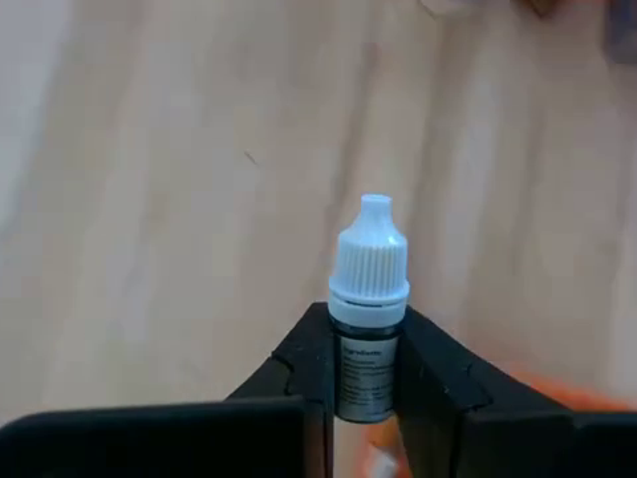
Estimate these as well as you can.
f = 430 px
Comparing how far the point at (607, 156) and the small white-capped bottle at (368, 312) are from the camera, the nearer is the small white-capped bottle at (368, 312).
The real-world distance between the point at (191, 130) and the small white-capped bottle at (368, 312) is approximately 0.216 m.
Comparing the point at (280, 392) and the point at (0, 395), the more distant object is the point at (0, 395).
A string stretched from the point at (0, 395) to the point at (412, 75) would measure 0.312 m.
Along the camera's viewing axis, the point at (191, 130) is 0.265 m out.
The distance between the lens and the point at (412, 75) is 0.276 m.
